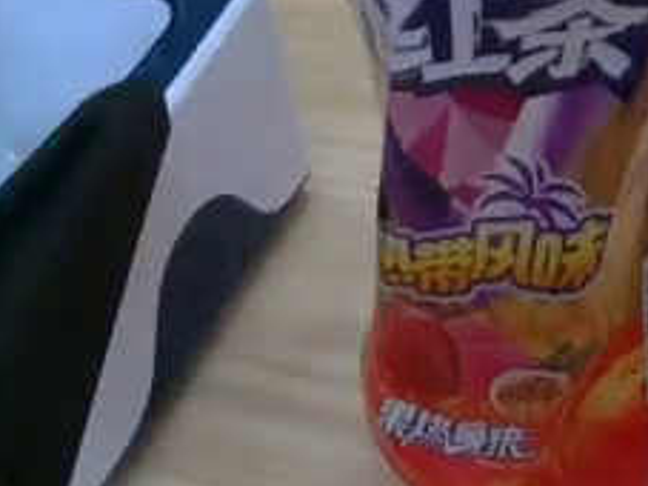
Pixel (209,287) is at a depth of 22.7 centimetres.
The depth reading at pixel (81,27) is 22.8 centimetres.
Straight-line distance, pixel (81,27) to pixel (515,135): 14.8 centimetres.
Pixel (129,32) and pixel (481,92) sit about 13.7 centimetres from each other.
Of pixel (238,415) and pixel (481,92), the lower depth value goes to pixel (481,92).
